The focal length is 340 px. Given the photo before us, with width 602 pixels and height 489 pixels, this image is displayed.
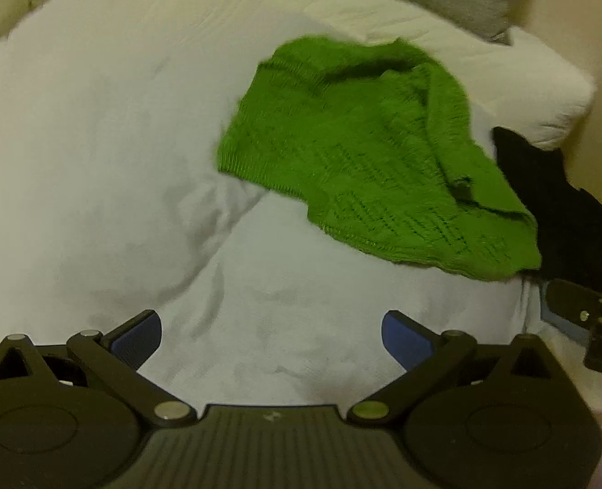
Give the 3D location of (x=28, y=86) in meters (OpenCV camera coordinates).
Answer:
(-0.466, -0.273, 0.396)

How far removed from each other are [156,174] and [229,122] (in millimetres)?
135

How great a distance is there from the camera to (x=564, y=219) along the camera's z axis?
44.8 centimetres

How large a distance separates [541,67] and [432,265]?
1.526ft

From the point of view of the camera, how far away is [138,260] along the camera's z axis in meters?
0.34

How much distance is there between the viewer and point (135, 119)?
0.42 meters

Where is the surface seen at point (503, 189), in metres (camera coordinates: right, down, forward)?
(0.296, -0.077, 0.427)

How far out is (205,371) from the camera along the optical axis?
31.4 centimetres

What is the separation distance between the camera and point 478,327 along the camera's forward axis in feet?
1.32

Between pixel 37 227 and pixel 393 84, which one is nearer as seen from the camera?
pixel 37 227

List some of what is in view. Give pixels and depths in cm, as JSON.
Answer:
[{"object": "white duvet", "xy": [74, 160], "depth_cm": 36.5}]

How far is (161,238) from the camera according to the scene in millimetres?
359

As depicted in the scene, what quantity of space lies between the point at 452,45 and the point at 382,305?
1.582 feet

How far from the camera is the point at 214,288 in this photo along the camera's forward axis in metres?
0.35

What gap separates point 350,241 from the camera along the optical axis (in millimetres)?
390

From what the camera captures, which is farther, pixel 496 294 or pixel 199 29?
pixel 199 29

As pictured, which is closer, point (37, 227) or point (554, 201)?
point (37, 227)

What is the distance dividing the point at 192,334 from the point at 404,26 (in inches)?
24.06
